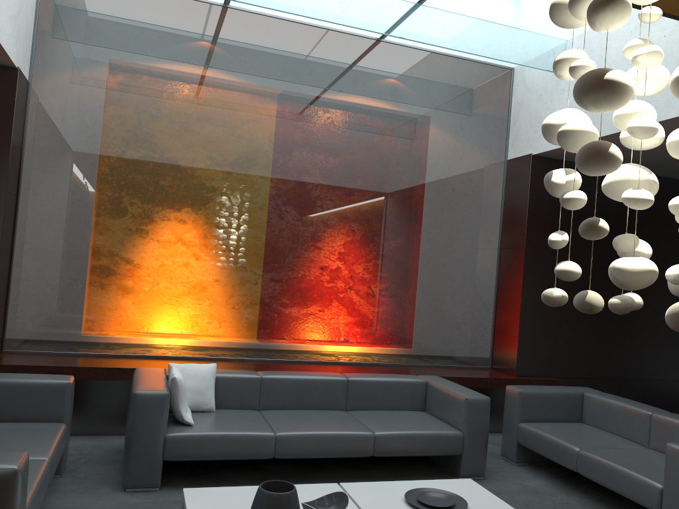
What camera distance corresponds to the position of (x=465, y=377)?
598 centimetres

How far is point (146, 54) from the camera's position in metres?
5.57

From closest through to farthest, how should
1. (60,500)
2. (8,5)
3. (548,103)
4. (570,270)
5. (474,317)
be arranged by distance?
(570,270), (60,500), (8,5), (548,103), (474,317)

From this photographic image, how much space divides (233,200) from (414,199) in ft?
6.48

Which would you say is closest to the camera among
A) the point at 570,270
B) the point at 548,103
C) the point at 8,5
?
the point at 570,270

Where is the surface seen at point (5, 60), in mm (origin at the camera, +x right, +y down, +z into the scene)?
(-2636, -1532, 4643)

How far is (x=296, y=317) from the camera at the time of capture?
602 centimetres

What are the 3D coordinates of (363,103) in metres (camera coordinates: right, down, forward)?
(0.26, -1.61, 6.26)

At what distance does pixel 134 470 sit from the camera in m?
3.85

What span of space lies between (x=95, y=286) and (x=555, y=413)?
434 cm

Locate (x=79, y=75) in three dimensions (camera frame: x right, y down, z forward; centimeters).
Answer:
(-238, -164, 539)

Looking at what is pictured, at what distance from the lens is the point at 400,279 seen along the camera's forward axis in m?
6.39

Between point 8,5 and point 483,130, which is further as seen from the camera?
point 483,130

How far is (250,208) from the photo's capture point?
232 inches

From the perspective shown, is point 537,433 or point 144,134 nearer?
point 537,433

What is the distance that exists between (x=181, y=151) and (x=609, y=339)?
509 centimetres

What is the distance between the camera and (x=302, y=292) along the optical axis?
6.05 m

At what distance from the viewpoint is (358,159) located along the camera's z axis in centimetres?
624

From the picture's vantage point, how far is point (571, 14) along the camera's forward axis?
193 centimetres

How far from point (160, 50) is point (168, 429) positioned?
11.7 feet

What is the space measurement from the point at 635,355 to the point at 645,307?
57 centimetres

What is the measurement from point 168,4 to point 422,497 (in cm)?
488
